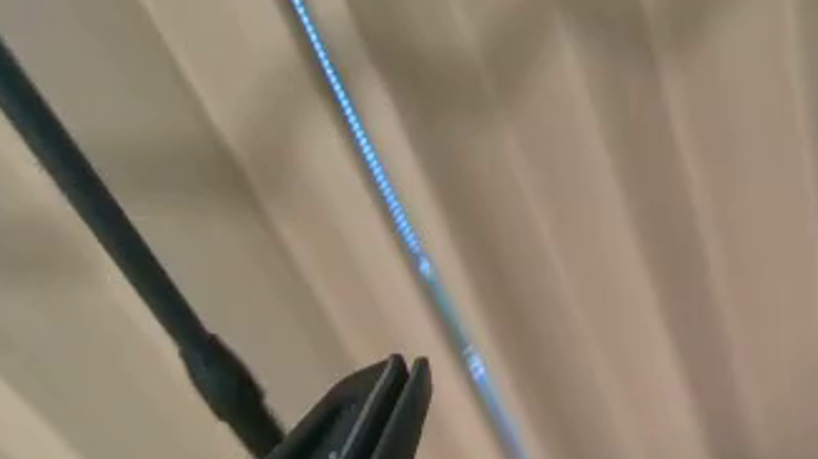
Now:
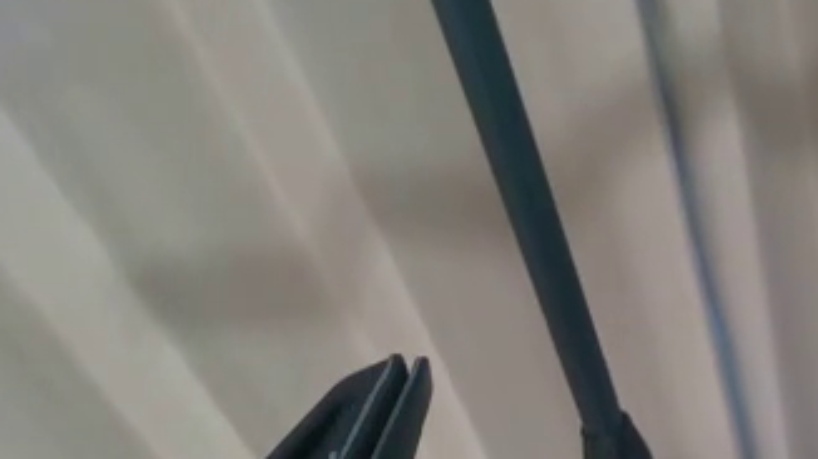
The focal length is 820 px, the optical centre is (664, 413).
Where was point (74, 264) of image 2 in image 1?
out of view
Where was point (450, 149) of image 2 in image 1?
[141, 127]
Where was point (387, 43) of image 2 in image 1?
[60, 38]
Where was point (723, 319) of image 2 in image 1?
[426, 269]
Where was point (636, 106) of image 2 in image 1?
[297, 87]
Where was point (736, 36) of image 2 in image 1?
[372, 25]
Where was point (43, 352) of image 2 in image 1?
out of view
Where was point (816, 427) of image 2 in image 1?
[543, 363]
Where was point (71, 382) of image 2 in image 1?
out of view
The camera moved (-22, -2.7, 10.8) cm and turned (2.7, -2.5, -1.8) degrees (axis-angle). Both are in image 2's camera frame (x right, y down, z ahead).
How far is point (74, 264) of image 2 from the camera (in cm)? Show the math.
Same point in image 1: out of view, so can't triangulate
Depth ≈ 52.0 cm
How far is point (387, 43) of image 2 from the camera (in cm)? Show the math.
Same point in image 1: (60, 38)
Lens distortion: too large to triangulate
Depth ≈ 47.2 cm
